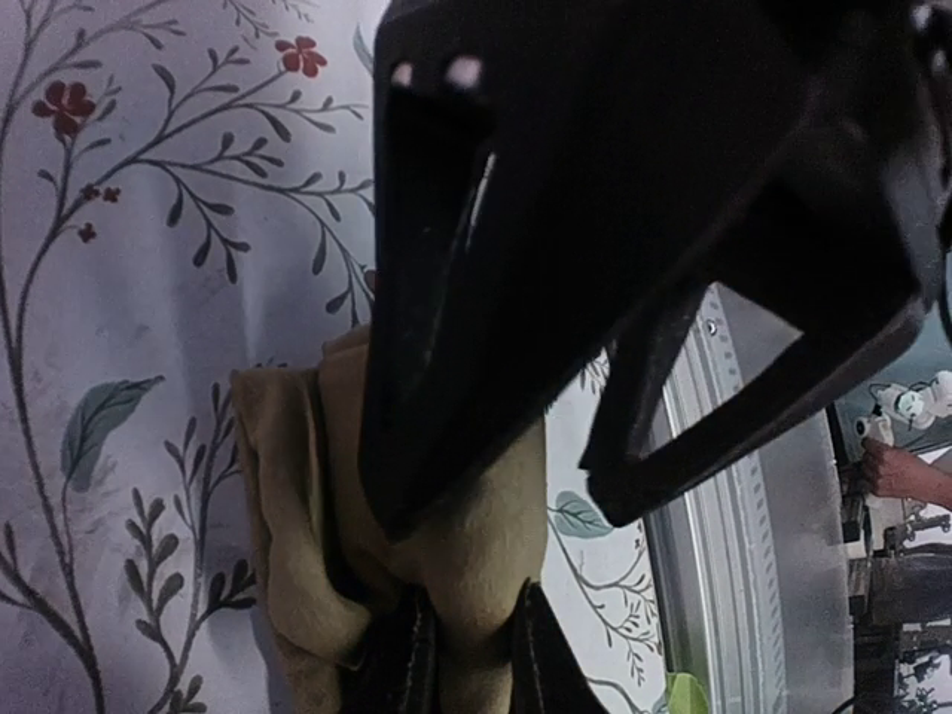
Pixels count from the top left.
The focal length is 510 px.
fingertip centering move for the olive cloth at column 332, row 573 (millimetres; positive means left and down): 26, -12
